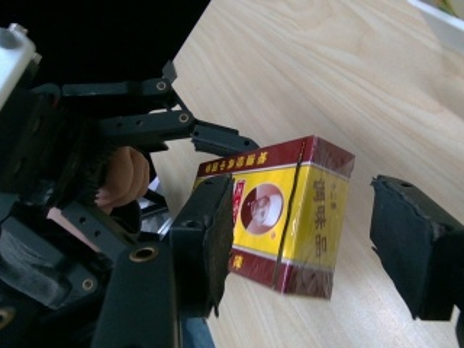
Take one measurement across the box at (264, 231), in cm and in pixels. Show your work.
Actual size: about 5.6 cm
Endpoints: (256, 281), (279, 144)
Apparent size = sqrt((279 - 256)^2 + (281 - 144)^2) = 139 px
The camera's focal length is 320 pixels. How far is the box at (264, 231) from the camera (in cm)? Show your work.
Distance from the camera = focal length * actual size / apparent size = 320 * 5.6 / 139 = 12.9 cm
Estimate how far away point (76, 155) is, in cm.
15.8
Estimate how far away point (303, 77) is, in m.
0.264
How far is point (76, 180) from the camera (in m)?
0.159
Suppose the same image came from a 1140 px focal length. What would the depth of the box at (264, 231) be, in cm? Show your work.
Distance from the camera = focal length * actual size / apparent size = 1140 * 5.6 / 139 = 45.9 cm
